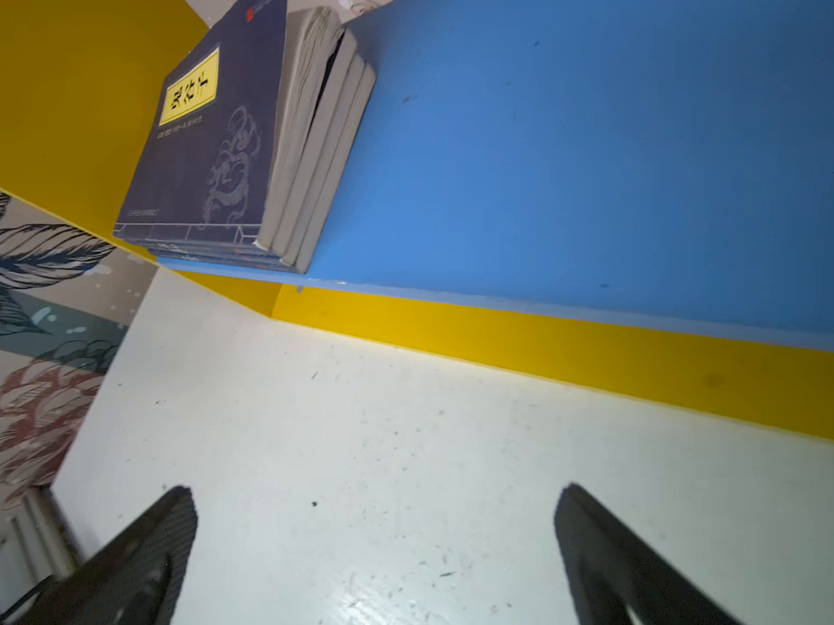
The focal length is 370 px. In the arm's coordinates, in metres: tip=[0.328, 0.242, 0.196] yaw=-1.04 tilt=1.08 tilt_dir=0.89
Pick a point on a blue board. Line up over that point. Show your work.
Blue board: pixel (630, 144)
Spot straight below the gripper: (536, 505)
Gap right in the image ≈ 0.087 m
Gap up in the image ≈ 0.107 m
Image right, in the arm's axes = (cos(yaw), sin(yaw)) = (cos(-1.04), sin(-1.04)) = (0.506, -0.862)
Image up, in the arm's axes = (-sin(yaw), cos(yaw)) = (0.862, 0.506)
Move = gap right × image right + gap up × image up = 0.087 × (0.506, -0.862) + 0.107 × (0.862, 0.506) = (0.136, -0.021) m
Target = tip + move = (0.328, 0.242) + (0.136, -0.021) = (0.464, 0.221) m
Distance to move = √(0.136² + (-0.021)²) = 0.138 m
Lined up before the move (within 0.02 m)? 0.138 ≥ 0.02, so no
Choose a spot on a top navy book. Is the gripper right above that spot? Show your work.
Top navy book: pixel (195, 196)
Spot straight below the gripper: (536, 505)
Gap right in the image ≈ -0.123 m
Gap up in the image ≈ 0.154 m
Image right, in the arm's axes = (cos(yaw), sin(yaw)) = (cos(-1.04), sin(-1.04)) = (0.506, -0.862)
Image up, in the arm's axes = (-sin(yaw), cos(yaw)) = (0.862, 0.506)
Move = gap right × image right + gap up × image up = -0.123 × (0.506, -0.862) + 0.154 × (0.862, 0.506) = (0.071, 0.184) m
Target = tip + move = (0.328, 0.242) + (0.071, 0.184) = (0.399, 0.426) m
Distance to move = √(0.071² + 0.184²) = 0.197 m
Lined up (within 0.02 m)? 0.197 ≥ 0.02, so no
